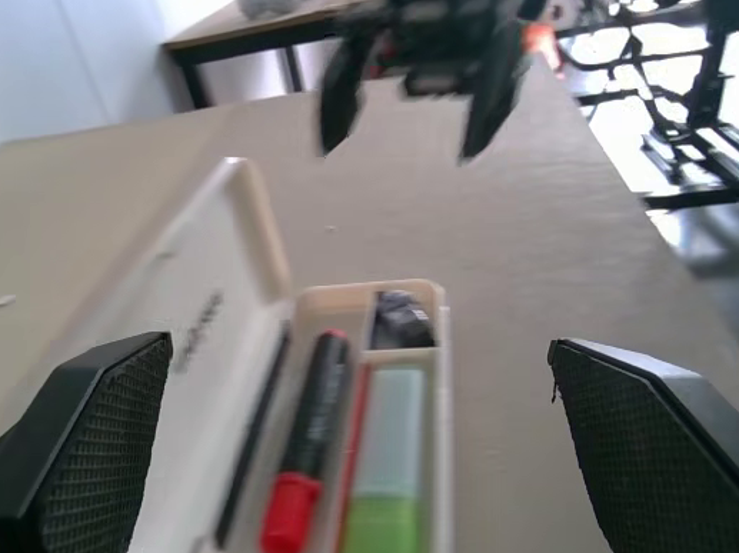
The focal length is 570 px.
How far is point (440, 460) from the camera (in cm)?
21.4
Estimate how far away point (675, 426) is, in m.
0.068
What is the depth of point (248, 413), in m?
0.261
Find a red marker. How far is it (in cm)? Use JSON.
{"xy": [298, 485], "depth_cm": 21.9}
